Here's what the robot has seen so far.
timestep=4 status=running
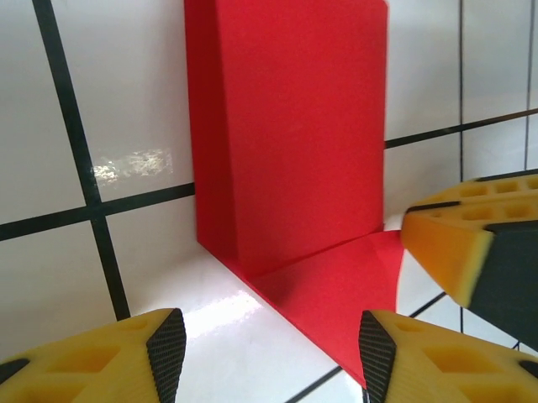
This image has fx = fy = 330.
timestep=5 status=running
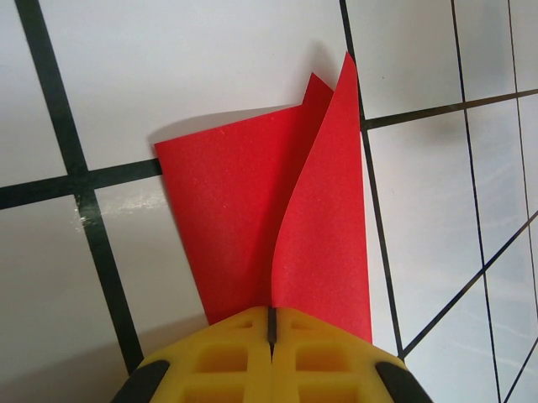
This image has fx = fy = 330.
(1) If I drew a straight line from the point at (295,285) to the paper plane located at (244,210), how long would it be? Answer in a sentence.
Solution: In the real scene, the point at (295,285) and the paper plane located at (244,210) are separated by 1.1 in, point to point.
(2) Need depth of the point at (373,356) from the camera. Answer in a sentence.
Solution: The distance from the camera to the point at (373,356) is 2.5 in.
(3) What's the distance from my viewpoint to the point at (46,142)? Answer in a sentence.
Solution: The point at (46,142) sits 2.5 in from the camera.
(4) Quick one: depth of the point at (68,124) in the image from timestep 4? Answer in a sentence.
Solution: In camera coordinates, the point at (68,124) in the image from timestep 4 has a depth of 3.4 in.
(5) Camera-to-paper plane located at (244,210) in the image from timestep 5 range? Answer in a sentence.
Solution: The range from the camera to the paper plane located at (244,210) in the image from timestep 5 is 3.6 in.
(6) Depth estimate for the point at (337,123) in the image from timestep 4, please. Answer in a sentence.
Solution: The camera is separated from the point at (337,123) in the image from timestep 4 by 5.2 in.
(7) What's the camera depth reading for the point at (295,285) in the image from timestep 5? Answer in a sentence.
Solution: The image puts the point at (295,285) in the image from timestep 5 at a depth of 3.9 in.
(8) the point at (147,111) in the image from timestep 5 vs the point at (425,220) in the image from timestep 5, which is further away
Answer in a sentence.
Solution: Of the point at (147,111) in the image from timestep 5 and the point at (425,220) in the image from timestep 5, the one with the larger depth is the point at (425,220) in the image from timestep 5.
